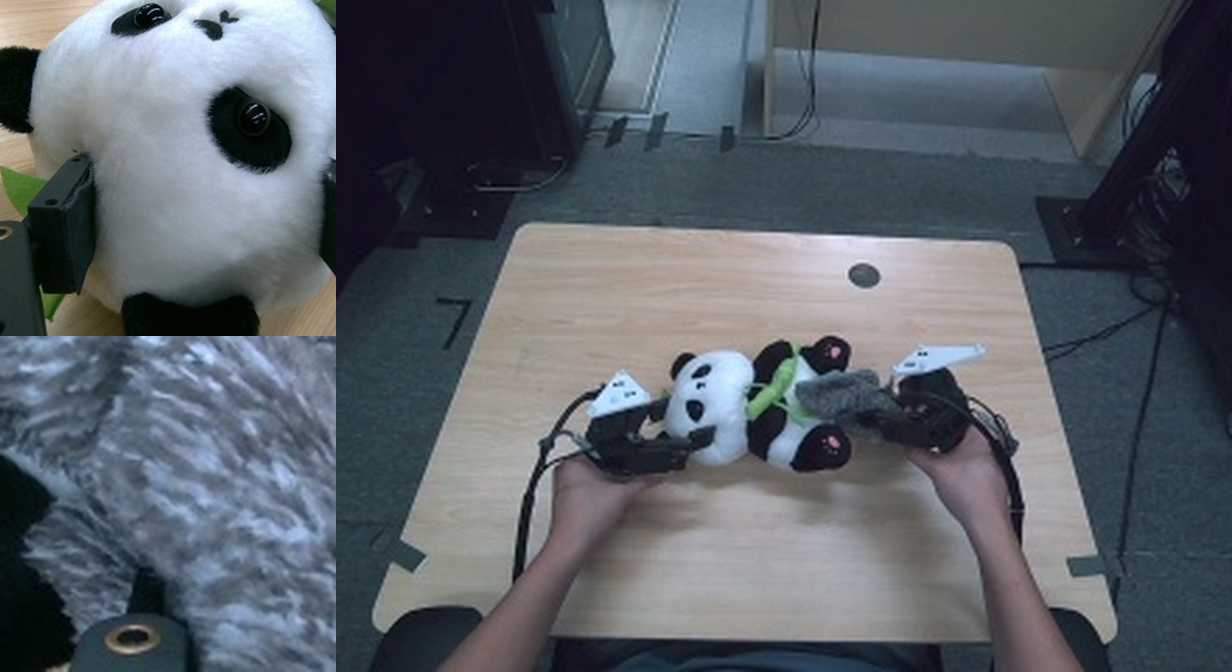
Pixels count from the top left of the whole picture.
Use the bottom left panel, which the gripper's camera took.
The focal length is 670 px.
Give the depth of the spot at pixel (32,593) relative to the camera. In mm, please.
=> 104 mm
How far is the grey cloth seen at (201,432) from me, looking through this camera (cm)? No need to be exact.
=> 8 cm
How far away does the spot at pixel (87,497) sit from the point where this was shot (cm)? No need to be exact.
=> 10 cm
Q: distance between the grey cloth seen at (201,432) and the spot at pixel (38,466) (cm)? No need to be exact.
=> 3 cm
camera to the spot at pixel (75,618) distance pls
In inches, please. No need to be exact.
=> 4 in
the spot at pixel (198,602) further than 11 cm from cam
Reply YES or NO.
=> NO
